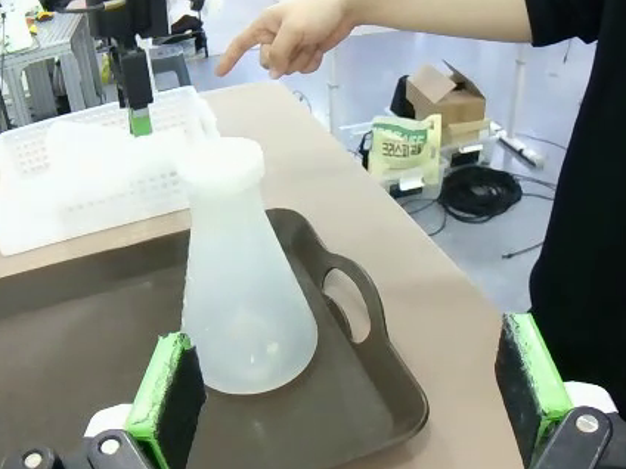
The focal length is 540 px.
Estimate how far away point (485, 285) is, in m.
1.732
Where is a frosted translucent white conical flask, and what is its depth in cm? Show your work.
Location: (247, 319)
Endpoints: (186, 282), (283, 252)
Apparent size = sqrt((283 - 186)^2 + (282 - 252)^2) = 102 px
Actual size: about 6.6 cm
Depth = focal length * actual size / apparent size = 540 * 6.6 / 102 = 34.9 cm
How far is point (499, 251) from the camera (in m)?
1.878
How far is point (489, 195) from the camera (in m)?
2.136
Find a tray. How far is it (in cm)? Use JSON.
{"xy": [28, 351], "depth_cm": 39.8}
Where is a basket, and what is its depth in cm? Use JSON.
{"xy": [31, 204], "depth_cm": 49.5}
